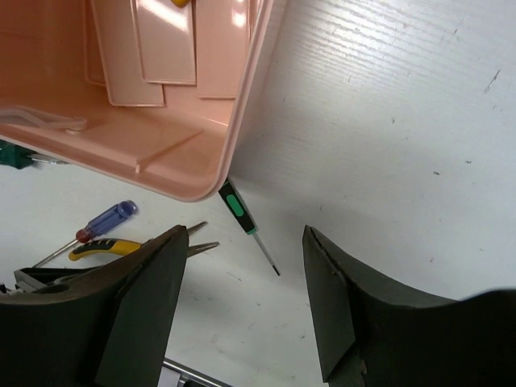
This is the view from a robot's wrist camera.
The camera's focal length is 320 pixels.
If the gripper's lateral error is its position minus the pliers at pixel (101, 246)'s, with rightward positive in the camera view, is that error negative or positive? Positive
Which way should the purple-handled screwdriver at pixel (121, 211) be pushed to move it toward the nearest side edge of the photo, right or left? Left
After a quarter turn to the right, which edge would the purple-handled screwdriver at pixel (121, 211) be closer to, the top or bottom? Top
